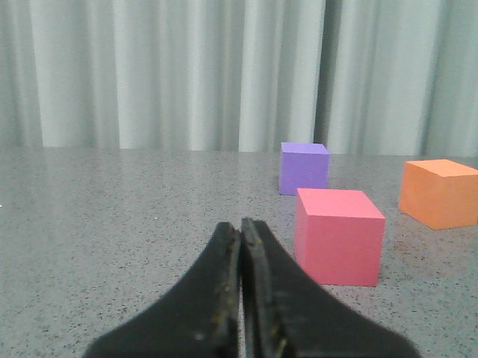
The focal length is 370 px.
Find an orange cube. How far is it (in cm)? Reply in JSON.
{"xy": [438, 194], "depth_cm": 39.7}
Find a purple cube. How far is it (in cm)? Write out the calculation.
Location: (304, 160)
Edges: (281, 168), (327, 170)
Span in the image = √((327 − 281)² + (170 − 168)²) = 46 px
Actual span ≈ 6.0 cm
Depth = focal length × actual span / span in the image = 370 × 6.0 / 46 = 48.3 cm
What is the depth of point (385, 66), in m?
0.710
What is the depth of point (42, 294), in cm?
27.6
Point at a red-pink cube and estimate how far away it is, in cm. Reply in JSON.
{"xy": [339, 224], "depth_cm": 28.4}
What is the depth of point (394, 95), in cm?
71.6
